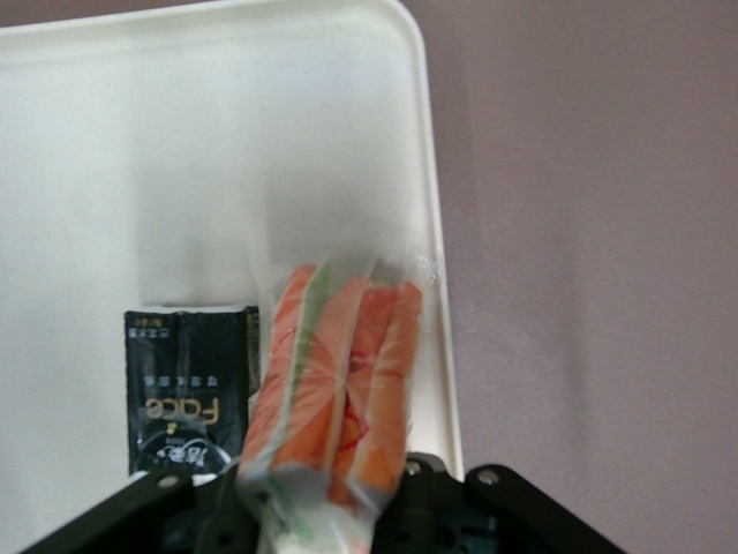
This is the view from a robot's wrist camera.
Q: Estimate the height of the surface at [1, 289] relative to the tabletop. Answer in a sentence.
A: Measured up from the tabletop, the surface at [1, 289] is at 0.0 centimeters.
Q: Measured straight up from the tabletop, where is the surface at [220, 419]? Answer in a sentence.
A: The surface at [220, 419] is 3.0 centimeters above the tabletop.
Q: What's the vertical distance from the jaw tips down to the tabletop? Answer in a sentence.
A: The tool tip's height over the tabletop is 5.7 centimeters.
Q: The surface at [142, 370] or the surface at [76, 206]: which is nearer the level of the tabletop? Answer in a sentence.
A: The one that's lower is the surface at [76, 206].
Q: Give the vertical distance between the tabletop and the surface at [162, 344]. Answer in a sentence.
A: Measured up from the tabletop, the surface at [162, 344] is at 2.9 centimeters.
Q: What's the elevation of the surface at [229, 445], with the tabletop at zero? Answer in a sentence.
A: The surface at [229, 445] is 3.0 centimeters above the tabletop.
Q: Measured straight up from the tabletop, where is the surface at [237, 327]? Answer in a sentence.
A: The surface at [237, 327] is 2.7 centimeters above the tabletop.
